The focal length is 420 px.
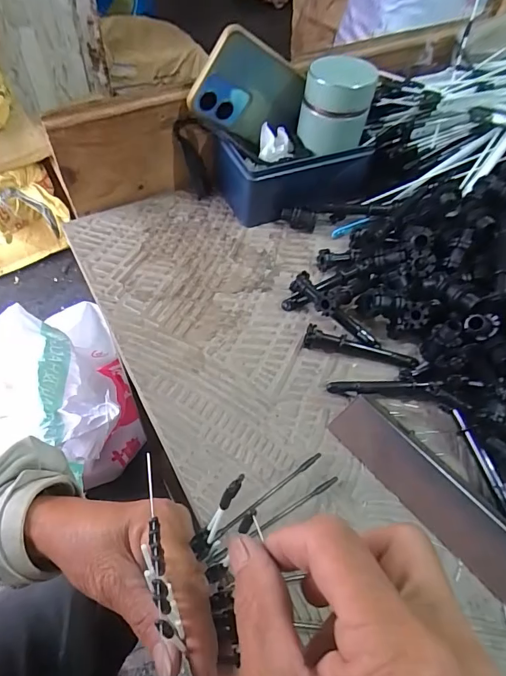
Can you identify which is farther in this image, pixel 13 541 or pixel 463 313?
pixel 463 313

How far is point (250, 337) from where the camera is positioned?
37.5 cm

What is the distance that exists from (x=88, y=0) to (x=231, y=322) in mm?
2025

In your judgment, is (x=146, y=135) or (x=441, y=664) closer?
(x=441, y=664)

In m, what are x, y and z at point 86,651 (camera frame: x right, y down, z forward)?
(-0.197, 0.370, 0.432)

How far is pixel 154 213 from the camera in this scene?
0.472 m

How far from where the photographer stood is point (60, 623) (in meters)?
0.403

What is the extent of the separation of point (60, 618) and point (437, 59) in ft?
2.513

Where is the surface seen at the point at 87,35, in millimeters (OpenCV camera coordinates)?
(-712, -1244, 1870)

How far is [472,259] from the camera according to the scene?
40.2cm

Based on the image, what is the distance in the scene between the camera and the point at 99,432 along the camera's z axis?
1.916 feet

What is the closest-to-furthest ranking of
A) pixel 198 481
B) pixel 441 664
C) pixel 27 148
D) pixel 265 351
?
pixel 441 664 < pixel 198 481 < pixel 265 351 < pixel 27 148

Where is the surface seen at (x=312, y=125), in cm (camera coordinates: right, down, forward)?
(5.5, -20.6, 45.8)

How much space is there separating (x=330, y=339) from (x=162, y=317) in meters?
0.149

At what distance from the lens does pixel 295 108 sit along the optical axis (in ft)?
1.530

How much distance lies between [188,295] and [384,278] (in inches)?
7.13

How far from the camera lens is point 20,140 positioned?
1382mm

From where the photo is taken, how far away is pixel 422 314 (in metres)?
0.364

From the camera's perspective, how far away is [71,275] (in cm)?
159.2

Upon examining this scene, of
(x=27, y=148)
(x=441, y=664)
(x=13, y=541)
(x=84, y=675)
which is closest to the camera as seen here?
(x=441, y=664)

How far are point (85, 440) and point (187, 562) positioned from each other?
1.473 feet

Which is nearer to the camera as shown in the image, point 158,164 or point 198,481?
point 198,481

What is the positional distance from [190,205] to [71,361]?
0.317 m
